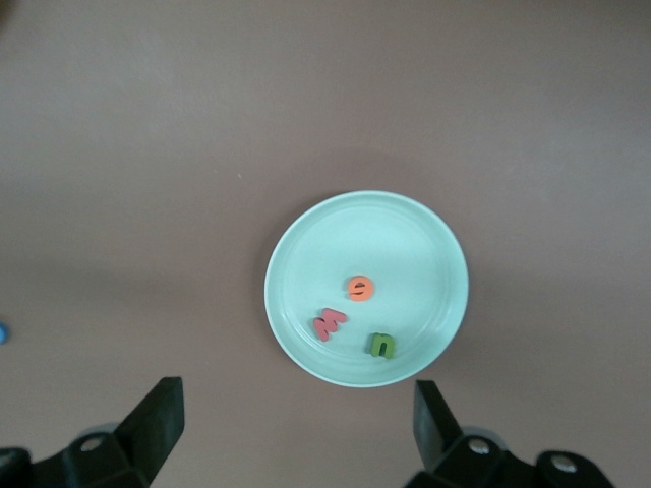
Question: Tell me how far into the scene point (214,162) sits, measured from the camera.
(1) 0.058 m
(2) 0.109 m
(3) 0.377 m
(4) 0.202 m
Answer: 3

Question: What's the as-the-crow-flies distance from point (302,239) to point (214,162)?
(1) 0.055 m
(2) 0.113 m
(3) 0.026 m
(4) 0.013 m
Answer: 2

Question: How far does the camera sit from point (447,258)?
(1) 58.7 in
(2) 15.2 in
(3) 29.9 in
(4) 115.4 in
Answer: 2

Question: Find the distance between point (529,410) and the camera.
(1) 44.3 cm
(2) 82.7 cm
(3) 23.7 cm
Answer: 1

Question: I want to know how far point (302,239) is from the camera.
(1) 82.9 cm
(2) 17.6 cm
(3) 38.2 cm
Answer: 3

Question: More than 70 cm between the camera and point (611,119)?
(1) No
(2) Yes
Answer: 1

